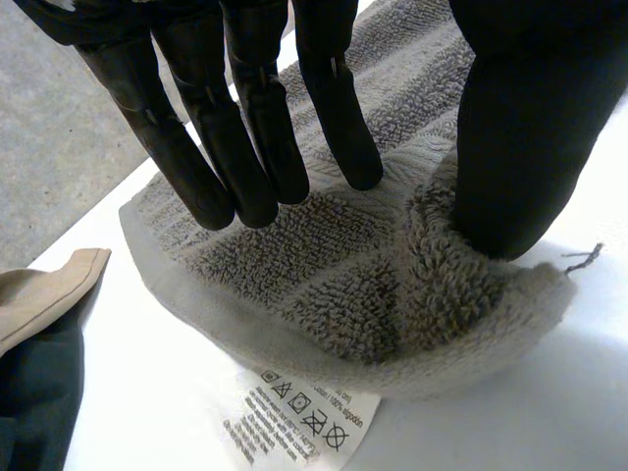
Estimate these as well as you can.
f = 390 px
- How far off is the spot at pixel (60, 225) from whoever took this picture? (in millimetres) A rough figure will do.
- 501 millimeters
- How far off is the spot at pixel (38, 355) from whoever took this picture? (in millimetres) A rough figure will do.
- 186 millimeters
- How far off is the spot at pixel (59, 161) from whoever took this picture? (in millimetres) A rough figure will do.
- 489 millimeters
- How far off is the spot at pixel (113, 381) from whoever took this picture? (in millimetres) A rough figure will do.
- 174 millimeters
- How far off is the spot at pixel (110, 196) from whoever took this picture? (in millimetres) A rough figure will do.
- 510 millimeters
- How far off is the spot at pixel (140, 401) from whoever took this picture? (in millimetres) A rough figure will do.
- 154 millimeters
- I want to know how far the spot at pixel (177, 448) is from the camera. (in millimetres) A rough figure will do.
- 129 millimeters
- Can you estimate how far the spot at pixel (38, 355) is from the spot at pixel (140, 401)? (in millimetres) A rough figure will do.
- 72 millimeters
